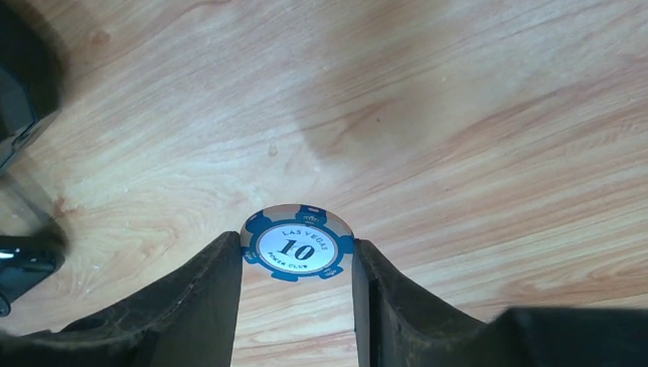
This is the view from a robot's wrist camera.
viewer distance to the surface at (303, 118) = 17.8 cm
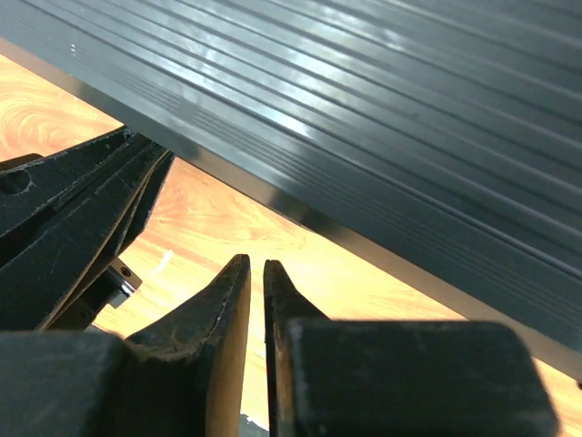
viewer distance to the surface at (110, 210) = 13.0 cm
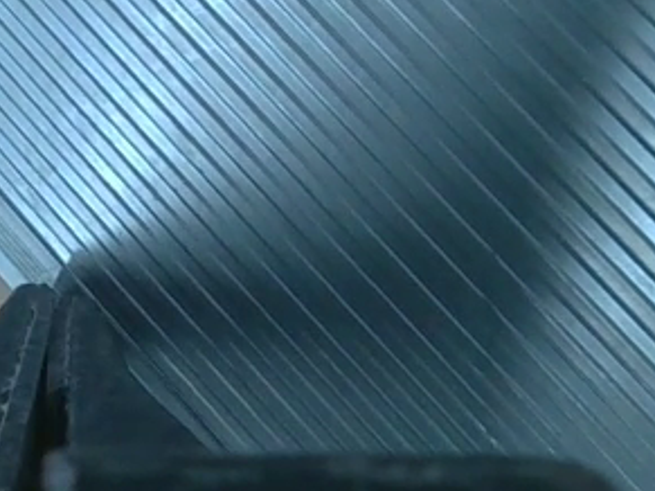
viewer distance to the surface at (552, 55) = 12.1 cm
